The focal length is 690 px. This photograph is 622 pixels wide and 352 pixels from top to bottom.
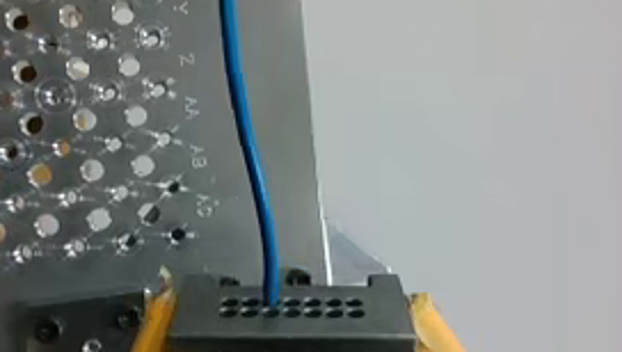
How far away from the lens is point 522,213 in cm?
33.4

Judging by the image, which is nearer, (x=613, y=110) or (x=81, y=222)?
(x=81, y=222)

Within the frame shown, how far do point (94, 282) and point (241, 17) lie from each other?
12.3 centimetres

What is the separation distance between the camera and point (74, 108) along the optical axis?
271mm

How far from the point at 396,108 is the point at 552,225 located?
0.096 m

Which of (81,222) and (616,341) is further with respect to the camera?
(616,341)

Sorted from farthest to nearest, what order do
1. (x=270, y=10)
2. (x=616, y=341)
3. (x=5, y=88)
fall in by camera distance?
(x=616, y=341) > (x=270, y=10) > (x=5, y=88)

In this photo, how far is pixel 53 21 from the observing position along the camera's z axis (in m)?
0.270

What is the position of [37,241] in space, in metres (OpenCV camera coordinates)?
(-0.108, 0.026, 0.267)

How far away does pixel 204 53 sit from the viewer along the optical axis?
0.283 metres

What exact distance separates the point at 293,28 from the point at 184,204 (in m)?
0.086

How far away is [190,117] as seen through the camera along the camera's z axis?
0.281m

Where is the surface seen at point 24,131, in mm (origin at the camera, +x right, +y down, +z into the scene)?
(-112, -17, 267)

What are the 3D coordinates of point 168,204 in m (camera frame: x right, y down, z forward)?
(-0.058, 0.012, 0.279)

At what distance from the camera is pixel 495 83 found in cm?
32.5

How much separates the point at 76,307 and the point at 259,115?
0.351ft

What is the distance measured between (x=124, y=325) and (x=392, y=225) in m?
0.129

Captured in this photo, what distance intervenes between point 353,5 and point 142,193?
12.6 centimetres

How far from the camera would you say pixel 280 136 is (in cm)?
28.9

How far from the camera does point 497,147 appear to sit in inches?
12.90

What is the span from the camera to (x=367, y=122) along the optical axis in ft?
1.041

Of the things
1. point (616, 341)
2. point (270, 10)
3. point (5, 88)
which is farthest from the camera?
point (616, 341)

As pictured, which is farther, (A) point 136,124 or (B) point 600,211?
(B) point 600,211
